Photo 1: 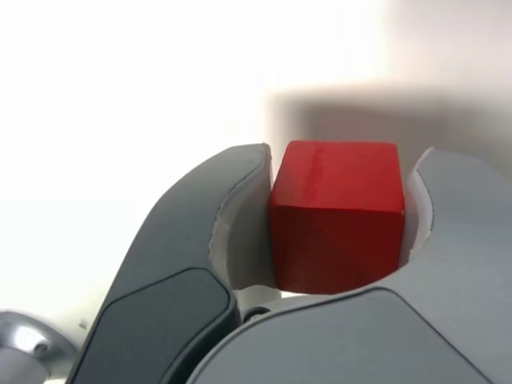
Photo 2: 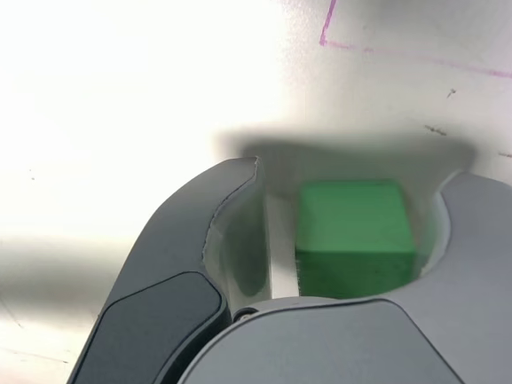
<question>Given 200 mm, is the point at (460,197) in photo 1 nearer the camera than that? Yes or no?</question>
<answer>yes</answer>
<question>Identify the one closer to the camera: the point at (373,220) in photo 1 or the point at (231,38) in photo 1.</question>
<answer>The point at (373,220) in photo 1 is closer.</answer>
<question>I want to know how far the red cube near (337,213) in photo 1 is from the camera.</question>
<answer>I'd estimate 103 mm.</answer>
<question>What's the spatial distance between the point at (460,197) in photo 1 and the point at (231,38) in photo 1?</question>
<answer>Around 120 mm, point to point.</answer>
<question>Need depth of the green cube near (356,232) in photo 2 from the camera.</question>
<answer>Roughly 117 mm from the viewpoint.</answer>
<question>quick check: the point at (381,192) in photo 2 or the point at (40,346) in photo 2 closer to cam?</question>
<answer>The point at (381,192) in photo 2 is closest.</answer>
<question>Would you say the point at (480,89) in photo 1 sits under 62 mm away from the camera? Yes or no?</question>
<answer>no</answer>
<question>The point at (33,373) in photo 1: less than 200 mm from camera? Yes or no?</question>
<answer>no</answer>
